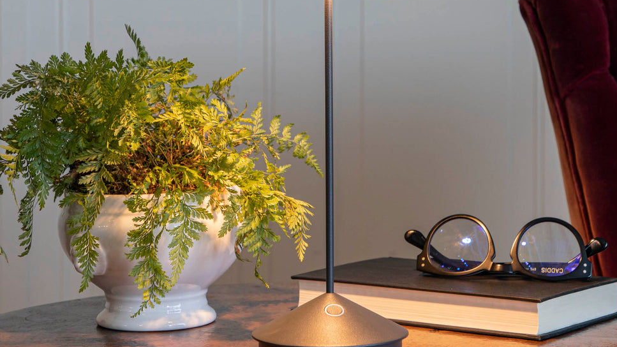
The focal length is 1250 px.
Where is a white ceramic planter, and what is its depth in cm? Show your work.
Pixel: (124, 286)
Edge pixels: (61, 242), (205, 290)
Apparent size = √((205 − 61)² + (290 − 242)²) = 152 px
True size ≈ 10.8 cm
Depth = focal length × true size ÷ apparent size = 1250 × 10.8 ÷ 152 = 88.8 cm
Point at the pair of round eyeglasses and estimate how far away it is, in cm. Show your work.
Pixel: (526, 252)
Edge pixels: (406, 240), (603, 249)
Apparent size = √((603 − 406)² + (249 − 240)²) = 197 px
True size ≈ 14.7 cm
Depth = focal length × true size ÷ apparent size = 1250 × 14.7 ÷ 197 = 93.3 cm
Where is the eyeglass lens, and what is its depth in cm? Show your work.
Pixel: (549, 249)
Edge pixels: (517, 242), (580, 257)
Apparent size = √((580 − 517)² + (257 − 242)²) = 65 px
True size ≈ 4.7 cm
Depth = focal length × true size ÷ apparent size = 1250 × 4.7 ÷ 65 = 90.4 cm
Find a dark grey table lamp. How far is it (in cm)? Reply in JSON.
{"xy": [330, 314], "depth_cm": 79.5}
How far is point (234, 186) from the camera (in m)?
0.89
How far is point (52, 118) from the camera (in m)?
0.87
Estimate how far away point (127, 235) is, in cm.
85.9
